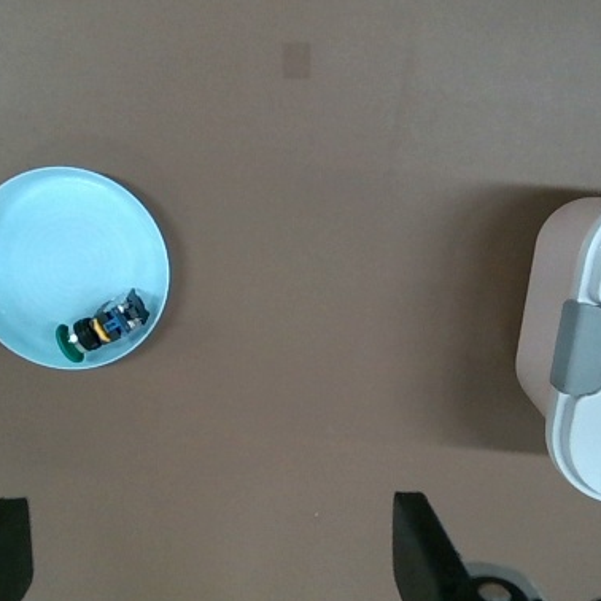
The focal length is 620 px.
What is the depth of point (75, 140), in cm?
54.3
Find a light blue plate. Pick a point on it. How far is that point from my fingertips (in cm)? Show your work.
Where the fingertips would meet: pixel (215, 507), depth ≈ 16.4 cm
Light blue plate: pixel (61, 239), depth ≈ 56.0 cm
Ahead = object depth - fingertip depth = 56.0 - 16.4 = 39.6 cm
Right of the fingertips ≈ -16.6 cm
Down from the fingertips ≈ -9.4 cm
Straight-line distance = √(ahead² + right² + down²) = √(39.6² + (-16.6)² + (-9.4)²) = 44.0 cm
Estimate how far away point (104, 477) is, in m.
0.610
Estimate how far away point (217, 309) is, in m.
0.573
